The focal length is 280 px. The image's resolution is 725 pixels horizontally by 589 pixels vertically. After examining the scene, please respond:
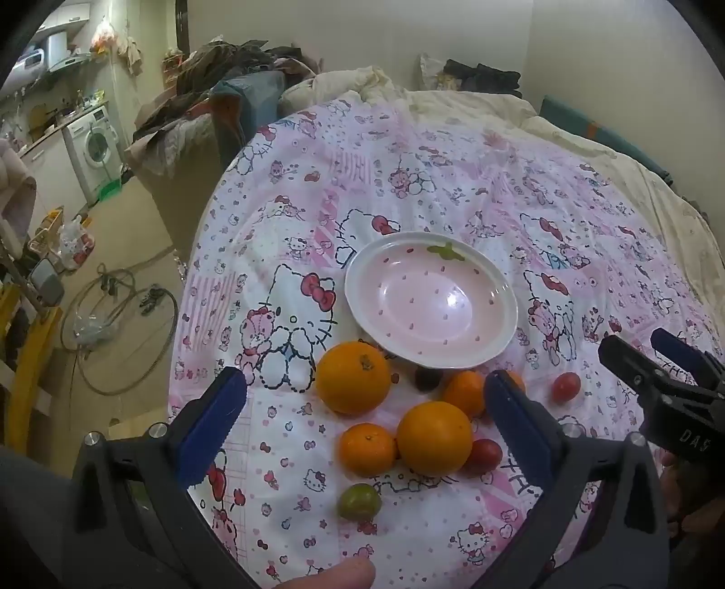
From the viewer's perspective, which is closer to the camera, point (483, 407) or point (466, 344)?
point (483, 407)

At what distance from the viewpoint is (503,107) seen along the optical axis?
3.357ft

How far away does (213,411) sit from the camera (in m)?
0.074

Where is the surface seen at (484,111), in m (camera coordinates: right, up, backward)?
(0.578, 0.864, -1.051)

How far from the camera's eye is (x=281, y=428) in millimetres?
198

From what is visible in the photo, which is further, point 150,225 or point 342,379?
point 150,225

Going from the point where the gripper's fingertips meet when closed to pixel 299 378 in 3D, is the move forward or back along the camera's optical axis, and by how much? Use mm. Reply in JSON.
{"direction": "forward", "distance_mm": 98}

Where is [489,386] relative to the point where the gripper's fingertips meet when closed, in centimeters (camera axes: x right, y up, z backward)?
(4.9, -0.2, 3.4)

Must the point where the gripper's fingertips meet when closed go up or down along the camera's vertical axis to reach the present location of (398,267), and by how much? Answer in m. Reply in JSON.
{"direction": "up", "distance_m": 0.065}

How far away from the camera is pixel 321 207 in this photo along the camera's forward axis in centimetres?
39.9

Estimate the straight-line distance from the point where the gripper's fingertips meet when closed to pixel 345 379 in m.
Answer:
0.082

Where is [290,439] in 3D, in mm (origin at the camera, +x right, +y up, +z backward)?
(-58, -118, -193)

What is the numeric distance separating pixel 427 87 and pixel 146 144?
142.8 centimetres

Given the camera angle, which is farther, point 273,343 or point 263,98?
point 263,98

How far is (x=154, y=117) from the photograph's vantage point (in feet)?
1.858

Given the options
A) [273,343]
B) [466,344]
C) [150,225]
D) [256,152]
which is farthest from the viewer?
[150,225]

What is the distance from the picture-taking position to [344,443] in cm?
18.7

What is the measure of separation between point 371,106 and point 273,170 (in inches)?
18.87

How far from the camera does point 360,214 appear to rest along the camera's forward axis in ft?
1.349

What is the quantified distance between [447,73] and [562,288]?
4.870 feet

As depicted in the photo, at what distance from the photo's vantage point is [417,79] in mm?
1291

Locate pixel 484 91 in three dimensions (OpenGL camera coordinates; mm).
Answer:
(649, 1078, -1121)

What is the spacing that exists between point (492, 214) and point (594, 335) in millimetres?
270

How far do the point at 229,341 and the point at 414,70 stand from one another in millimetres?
1728

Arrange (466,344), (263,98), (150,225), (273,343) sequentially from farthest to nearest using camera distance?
(150,225)
(263,98)
(466,344)
(273,343)

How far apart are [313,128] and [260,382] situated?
0.504 metres

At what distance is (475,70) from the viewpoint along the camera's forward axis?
113.6 centimetres
